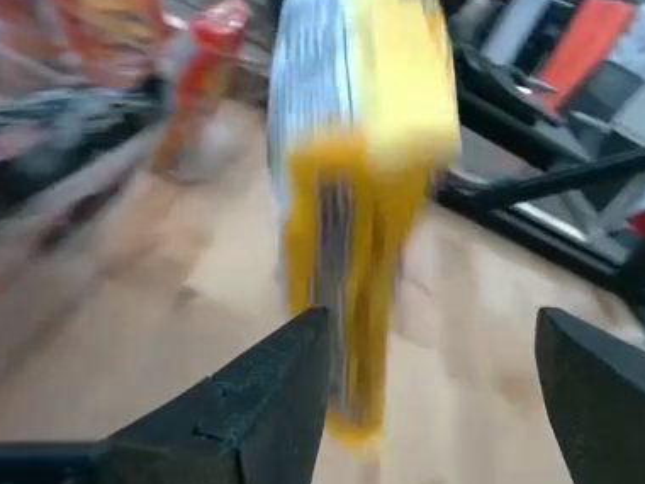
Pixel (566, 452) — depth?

88 millimetres

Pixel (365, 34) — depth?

105 millimetres

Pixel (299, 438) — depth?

83 millimetres

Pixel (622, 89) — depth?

3383 millimetres

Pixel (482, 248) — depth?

575 millimetres

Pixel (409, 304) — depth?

419 millimetres

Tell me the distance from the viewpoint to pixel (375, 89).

97 millimetres

